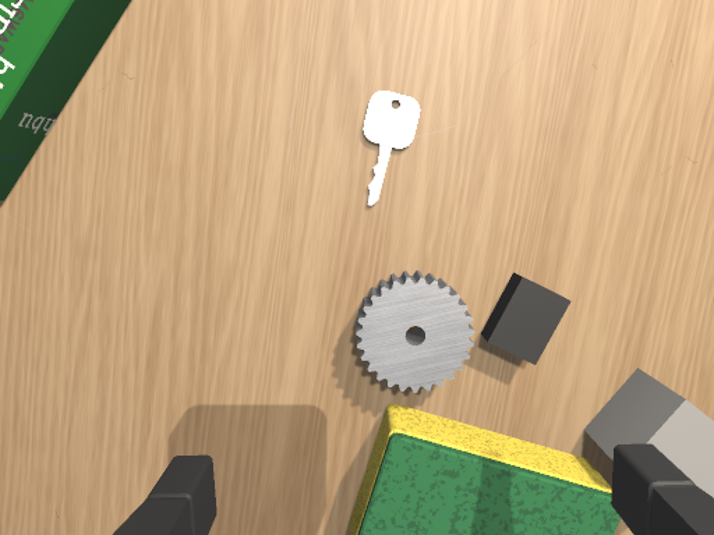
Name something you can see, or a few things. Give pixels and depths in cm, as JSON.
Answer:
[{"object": "block", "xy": [525, 318], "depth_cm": 24.1}, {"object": "key", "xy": [388, 131], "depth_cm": 24.1}, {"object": "cube", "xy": [658, 425], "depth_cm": 22.4}, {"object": "gear", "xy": [419, 347], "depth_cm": 23.8}, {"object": "sponge", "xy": [474, 484], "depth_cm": 22.7}]

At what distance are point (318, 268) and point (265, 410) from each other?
73 mm

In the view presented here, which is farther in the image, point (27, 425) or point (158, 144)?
point (27, 425)

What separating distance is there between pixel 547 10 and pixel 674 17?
54mm

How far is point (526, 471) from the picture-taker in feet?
0.75

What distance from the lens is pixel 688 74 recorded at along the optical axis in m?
0.24

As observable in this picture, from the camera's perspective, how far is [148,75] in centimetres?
24.1

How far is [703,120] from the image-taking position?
24.2 centimetres

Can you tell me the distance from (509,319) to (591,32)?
129mm

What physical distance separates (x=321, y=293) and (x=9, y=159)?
5.65 inches

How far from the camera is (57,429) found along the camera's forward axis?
26.5cm

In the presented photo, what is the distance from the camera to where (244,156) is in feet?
0.81

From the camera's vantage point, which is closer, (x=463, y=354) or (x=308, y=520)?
(x=463, y=354)

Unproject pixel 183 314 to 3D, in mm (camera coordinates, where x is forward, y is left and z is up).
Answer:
(256, 81, -22)

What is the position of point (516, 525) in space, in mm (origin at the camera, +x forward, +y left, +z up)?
(230, -67, -108)

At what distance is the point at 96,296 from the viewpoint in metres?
0.26

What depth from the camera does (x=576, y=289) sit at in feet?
0.83
